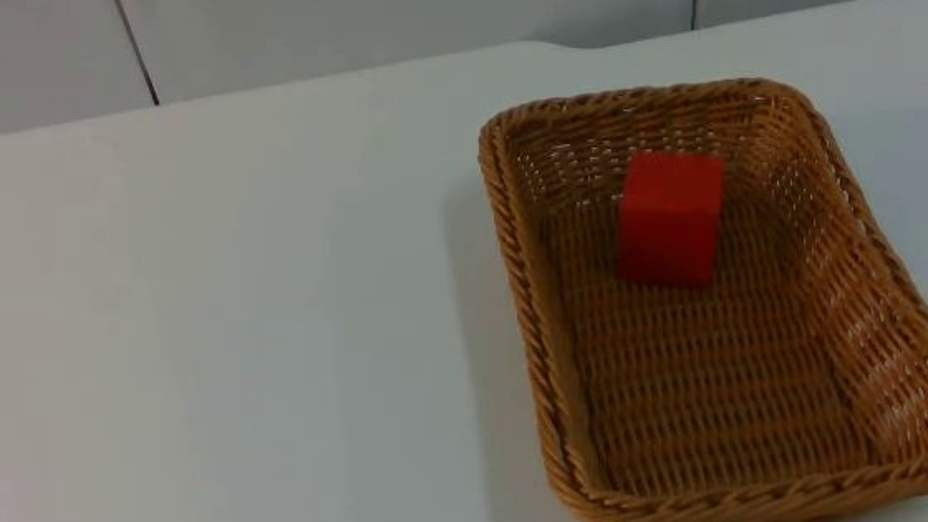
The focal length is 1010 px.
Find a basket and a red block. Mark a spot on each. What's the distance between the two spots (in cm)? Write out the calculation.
Basket: at (789, 395), depth ≈ 50.0 cm
Red block: at (671, 198), depth ≈ 51.8 cm
Difference across the image ≈ 11.5 cm
Depth difference = 51.8 − 50.0 = 1.8 cm
Straight-line distance = √(difference across the image² + depth difference²) = √(11.5² + 1.8²) = 11.6 cm
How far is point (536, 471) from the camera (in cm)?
49.6
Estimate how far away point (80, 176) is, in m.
0.667
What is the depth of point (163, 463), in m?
0.508
